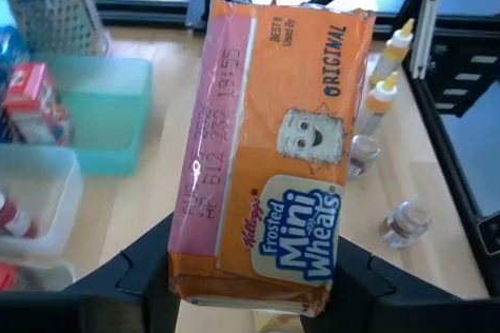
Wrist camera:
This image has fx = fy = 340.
Would the orange cereal box go between two walls 8 cm apart?
A) Yes B) No
A
In the real world, how long is the orange cereal box?
A) 6.8 cm B) 3.8 cm
A
Please tell me the depth of the orange cereal box as seen from the camera.
A) 7.3 cm B) 11.5 cm
A
